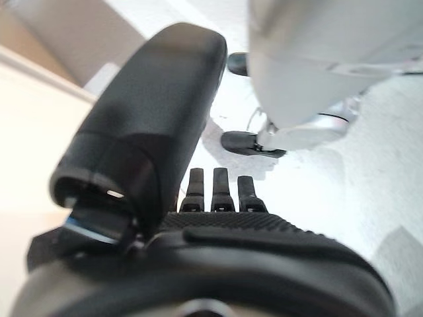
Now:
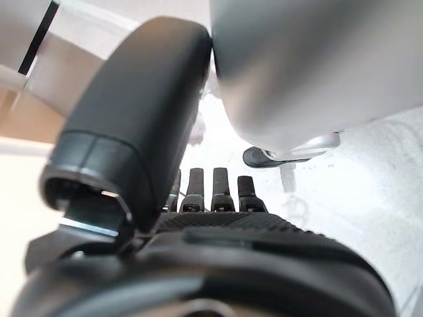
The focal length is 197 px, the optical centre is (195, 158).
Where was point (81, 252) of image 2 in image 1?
moved
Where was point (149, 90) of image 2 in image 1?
moved
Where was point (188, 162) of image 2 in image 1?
hidden
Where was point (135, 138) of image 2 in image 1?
moved
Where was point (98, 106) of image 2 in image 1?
moved
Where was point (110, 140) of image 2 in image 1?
moved
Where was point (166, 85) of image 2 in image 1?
moved
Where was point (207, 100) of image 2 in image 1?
hidden
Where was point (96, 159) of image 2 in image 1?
moved
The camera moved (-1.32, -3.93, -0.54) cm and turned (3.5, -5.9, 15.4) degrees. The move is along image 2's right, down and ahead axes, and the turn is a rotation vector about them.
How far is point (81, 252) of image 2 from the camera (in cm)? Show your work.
Match in image 1: it moved, so can't triangulate
Depth ≈ 5.1 cm
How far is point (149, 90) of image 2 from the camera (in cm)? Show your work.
Match in image 1: it moved, so can't triangulate
Depth ≈ 5.8 cm
